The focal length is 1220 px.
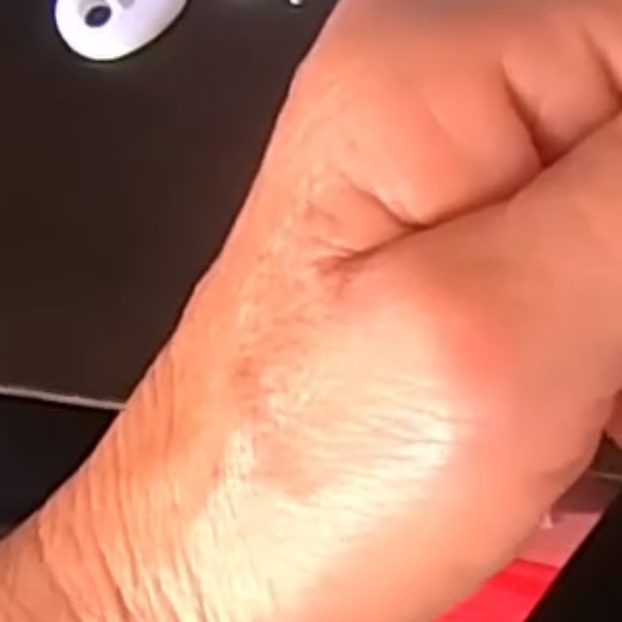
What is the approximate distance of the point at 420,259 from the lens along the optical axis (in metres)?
0.120

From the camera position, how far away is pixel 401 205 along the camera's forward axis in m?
0.127

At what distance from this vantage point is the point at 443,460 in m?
0.118

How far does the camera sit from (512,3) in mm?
127

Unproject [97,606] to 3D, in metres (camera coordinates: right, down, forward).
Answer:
(-0.025, 0.035, 0.148)

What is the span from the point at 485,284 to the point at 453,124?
0.019 metres

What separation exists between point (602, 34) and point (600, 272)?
29 millimetres

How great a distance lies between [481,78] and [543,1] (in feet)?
0.036

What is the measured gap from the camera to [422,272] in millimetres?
118

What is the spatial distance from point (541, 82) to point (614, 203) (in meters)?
0.018

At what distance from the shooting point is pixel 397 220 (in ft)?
0.416

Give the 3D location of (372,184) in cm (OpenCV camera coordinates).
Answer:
(0.6, -1.3, 12.7)

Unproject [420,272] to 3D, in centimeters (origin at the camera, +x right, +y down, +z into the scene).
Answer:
(1.1, -0.4, 11.9)

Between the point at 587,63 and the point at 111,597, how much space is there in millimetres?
82

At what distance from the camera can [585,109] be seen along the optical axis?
5.08 inches

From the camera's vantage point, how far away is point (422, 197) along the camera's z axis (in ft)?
0.414

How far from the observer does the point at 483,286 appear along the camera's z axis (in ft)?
0.380
